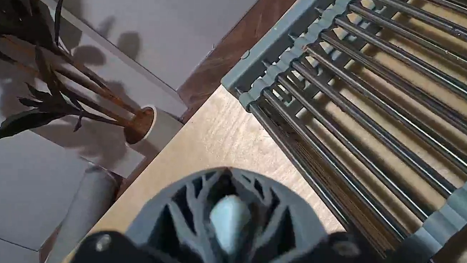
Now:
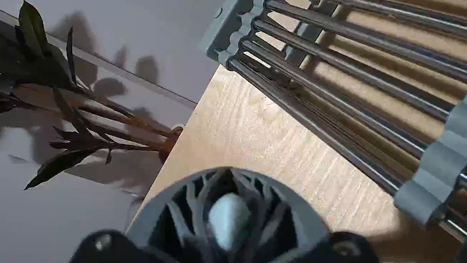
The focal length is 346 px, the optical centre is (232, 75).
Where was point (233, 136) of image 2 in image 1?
[227, 154]
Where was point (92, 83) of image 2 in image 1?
[73, 48]
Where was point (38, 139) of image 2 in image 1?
[7, 91]
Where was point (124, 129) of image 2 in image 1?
[96, 99]
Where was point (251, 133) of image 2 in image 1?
[244, 158]
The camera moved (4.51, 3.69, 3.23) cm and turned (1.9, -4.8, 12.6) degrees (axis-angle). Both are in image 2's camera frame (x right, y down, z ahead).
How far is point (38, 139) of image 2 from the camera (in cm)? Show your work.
Same point in image 1: (7, 91)
Lens distortion: too large to triangulate
Depth ≈ 139.7 cm
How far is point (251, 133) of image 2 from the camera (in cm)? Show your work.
Same point in image 1: (244, 158)
Lens distortion: small
Without the rotation = (244, 158) rotated by (-1.9, 4.8, -12.6) degrees = (293, 163)
Disparity in x = 293 - 251 = 42 px
Pixels from centre = 293 - 232 = 61 px
Depth = (focal length × move right - pixels from centre × move ahead) / disparity = (346 × 4.51 - 61 × 3.23) / 42 = (1560.46 - 197.03) / 42 = 1363.43 / 42 = 32.5 cm
